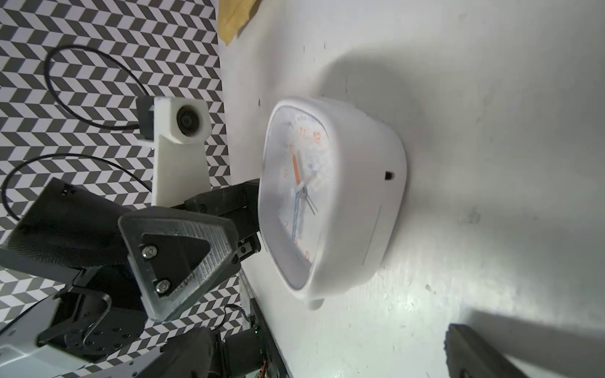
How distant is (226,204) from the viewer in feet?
0.630

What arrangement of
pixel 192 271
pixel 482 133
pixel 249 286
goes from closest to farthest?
1. pixel 482 133
2. pixel 192 271
3. pixel 249 286

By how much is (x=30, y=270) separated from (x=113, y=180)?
1.399 feet

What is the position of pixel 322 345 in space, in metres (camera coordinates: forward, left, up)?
(0.194, -0.016, -0.115)

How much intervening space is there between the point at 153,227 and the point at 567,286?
0.173 metres

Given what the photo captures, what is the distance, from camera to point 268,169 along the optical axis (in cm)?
14.7

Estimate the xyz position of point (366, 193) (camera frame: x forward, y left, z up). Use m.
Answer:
(0.095, -0.024, -0.002)

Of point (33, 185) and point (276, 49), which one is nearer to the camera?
point (276, 49)

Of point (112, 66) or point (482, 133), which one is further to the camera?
point (112, 66)

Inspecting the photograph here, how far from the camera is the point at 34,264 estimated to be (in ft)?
0.545

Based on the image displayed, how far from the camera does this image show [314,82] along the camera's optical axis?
0.529ft

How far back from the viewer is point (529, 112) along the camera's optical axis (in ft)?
0.222

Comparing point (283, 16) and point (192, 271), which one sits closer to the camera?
point (192, 271)

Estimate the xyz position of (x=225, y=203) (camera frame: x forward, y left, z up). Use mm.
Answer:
(192, 60, -11)

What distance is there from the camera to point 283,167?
135mm

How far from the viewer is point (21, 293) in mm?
481

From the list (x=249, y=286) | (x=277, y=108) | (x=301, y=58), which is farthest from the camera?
(x=249, y=286)

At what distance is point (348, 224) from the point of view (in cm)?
9.5

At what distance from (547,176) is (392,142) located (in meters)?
0.047

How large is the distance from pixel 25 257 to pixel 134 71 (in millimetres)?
482

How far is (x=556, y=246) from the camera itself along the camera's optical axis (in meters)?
0.066

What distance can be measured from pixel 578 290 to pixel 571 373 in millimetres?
22

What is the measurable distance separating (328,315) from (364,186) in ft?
0.407
